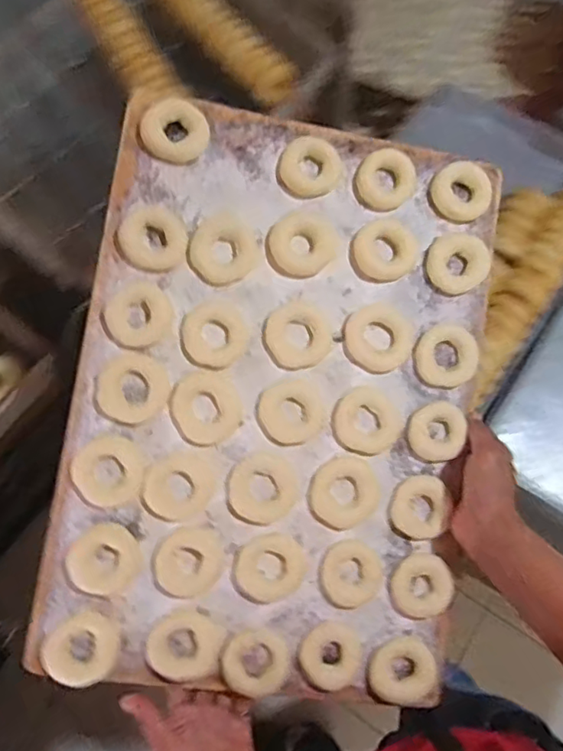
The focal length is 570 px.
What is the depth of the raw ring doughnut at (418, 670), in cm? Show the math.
Edge pixels: (368, 671), (437, 671)
Actual size ≈ 7.3 cm
Size in the image = 437 - 368 = 69 px
Depth = focal length · actual size / size in the image = 570 · 7.3 / 69 = 60.3 cm
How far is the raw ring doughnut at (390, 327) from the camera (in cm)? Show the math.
Edge pixels: (342, 337), (413, 337)
Actual size ≈ 7.6 cm
Size in the image = 413 - 342 = 71 px
Depth = focal length · actual size / size in the image = 570 · 7.6 / 71 = 61.0 cm
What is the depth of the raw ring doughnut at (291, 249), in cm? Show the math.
Edge pixels: (265, 246), (338, 246)
Actual size ≈ 7.9 cm
Size in the image = 338 - 265 = 73 px
Depth = focal length · actual size / size in the image = 570 · 7.9 / 73 = 61.7 cm
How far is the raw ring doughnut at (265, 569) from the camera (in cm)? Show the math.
Edge pixels: (233, 569), (306, 569)
Actual size ≈ 7.5 cm
Size in the image = 306 - 233 = 73 px
Depth = focal length · actual size / size in the image = 570 · 7.5 / 73 = 58.6 cm
